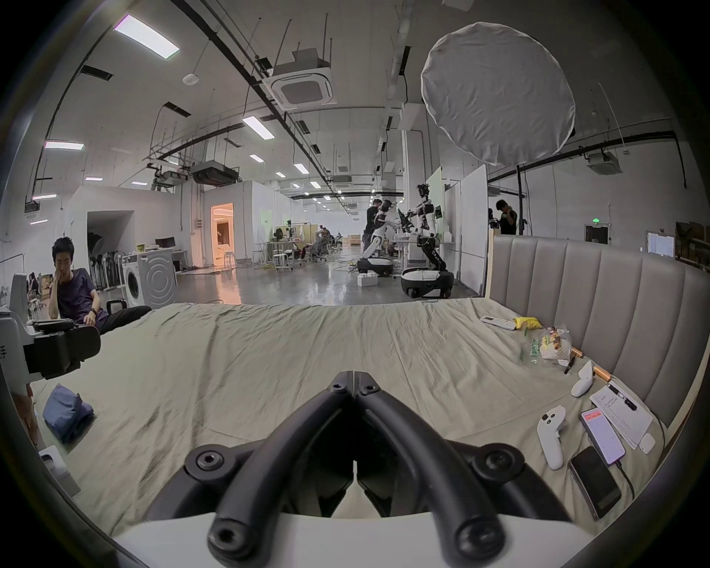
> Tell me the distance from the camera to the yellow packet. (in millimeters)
Its depth is about 597 mm.
